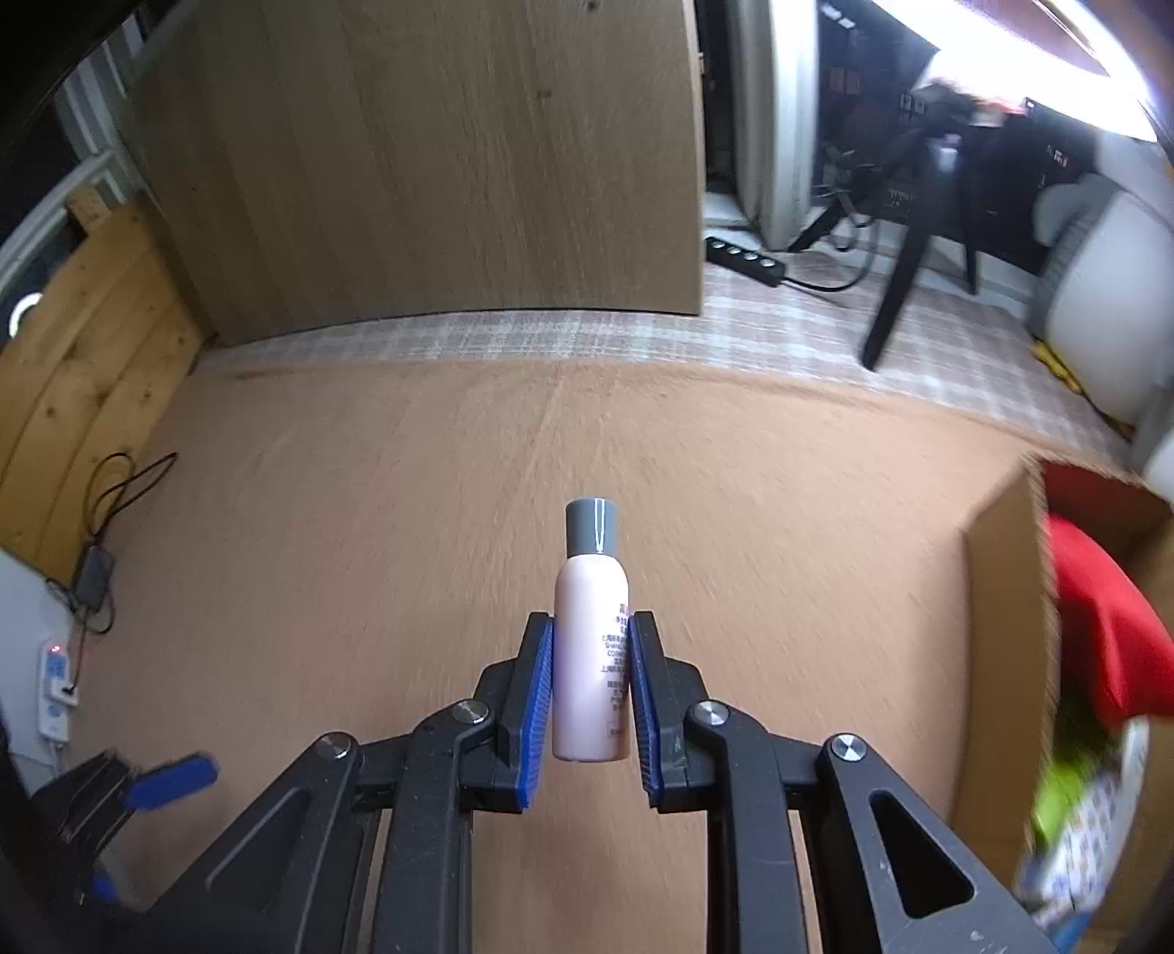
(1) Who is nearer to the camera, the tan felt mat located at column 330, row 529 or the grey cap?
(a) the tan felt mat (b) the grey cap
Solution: (b) the grey cap
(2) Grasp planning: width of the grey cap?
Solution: 0.6 in
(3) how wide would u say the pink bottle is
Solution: 0.7 in
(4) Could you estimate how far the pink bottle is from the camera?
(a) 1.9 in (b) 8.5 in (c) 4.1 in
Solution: (c) 4.1 in
